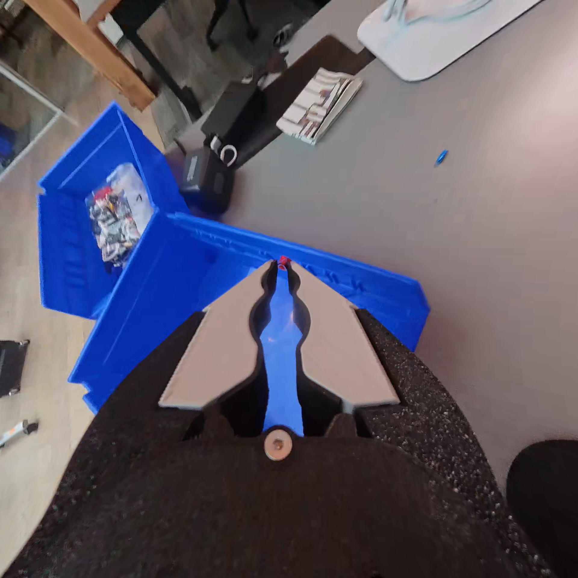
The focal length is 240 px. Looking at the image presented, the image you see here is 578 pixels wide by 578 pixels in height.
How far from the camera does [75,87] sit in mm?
2828

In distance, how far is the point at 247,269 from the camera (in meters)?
0.334

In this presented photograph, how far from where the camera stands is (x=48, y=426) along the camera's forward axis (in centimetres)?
152.0

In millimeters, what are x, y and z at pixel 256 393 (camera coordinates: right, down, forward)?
(-10, 31, 72)

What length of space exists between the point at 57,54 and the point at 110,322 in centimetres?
550.6

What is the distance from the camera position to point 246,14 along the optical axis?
1621 millimetres

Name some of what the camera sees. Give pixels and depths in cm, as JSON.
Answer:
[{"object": "large blue bin", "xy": [175, 300], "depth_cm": 32.9}]

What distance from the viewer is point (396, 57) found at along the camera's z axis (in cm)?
32.2

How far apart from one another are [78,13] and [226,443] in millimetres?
2635

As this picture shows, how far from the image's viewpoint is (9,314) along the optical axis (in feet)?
6.830

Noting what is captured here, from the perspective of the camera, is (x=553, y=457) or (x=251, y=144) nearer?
(x=553, y=457)

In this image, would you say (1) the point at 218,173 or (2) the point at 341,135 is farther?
(1) the point at 218,173

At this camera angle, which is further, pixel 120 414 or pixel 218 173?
pixel 218 173

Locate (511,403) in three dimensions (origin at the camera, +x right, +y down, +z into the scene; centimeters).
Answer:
(17.9, 9.2, 19.5)

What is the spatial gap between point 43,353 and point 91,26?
6.421 feet

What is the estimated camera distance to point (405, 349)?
0.080 m

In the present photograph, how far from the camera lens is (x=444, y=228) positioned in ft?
0.817

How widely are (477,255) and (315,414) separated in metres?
0.241
